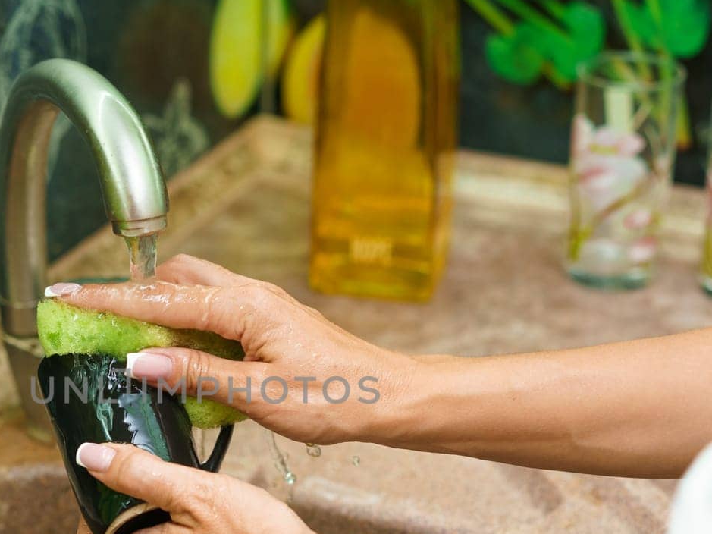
Input: Which is farther from the spot the photo was taken from, the dark green ceramic mug at 115,419 or the chrome faucet at 29,193?
Output: chrome faucet
Input: Give the range difference of the spot at 39,1 relative to the green sponge at 133,339. Measure in centimetres.
Output: 21.1
Input: camera to the spot at 631,372 longer than camera to the floral patterned glass at 621,164? Reply YES or NO.
Output: NO
